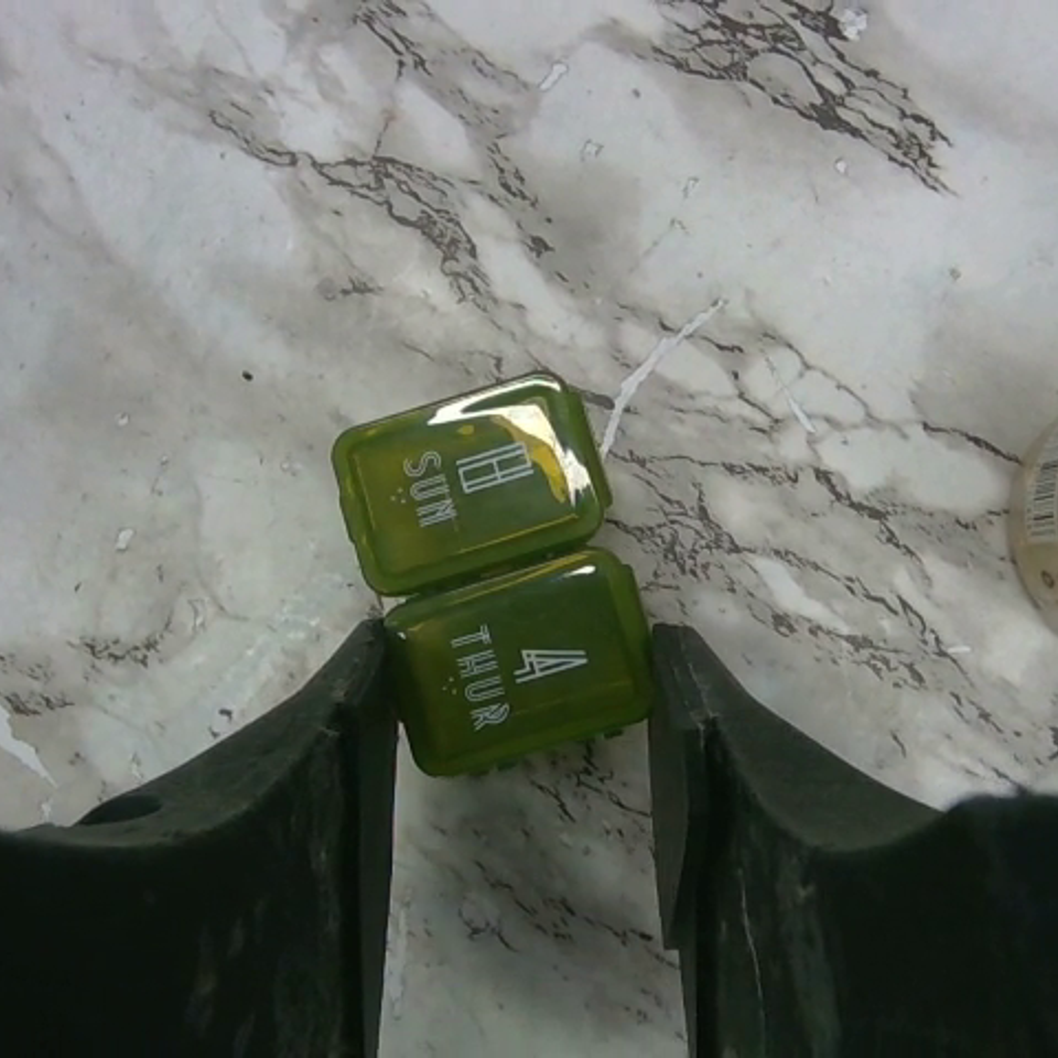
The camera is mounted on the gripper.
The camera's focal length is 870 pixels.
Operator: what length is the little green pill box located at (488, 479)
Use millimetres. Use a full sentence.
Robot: The actual length of the little green pill box located at (488, 479) is close to 41 millimetres.
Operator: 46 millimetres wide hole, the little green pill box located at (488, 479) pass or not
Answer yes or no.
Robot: yes
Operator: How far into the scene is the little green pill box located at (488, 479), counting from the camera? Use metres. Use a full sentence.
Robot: The camera is separated from the little green pill box located at (488, 479) by 0.136 metres.
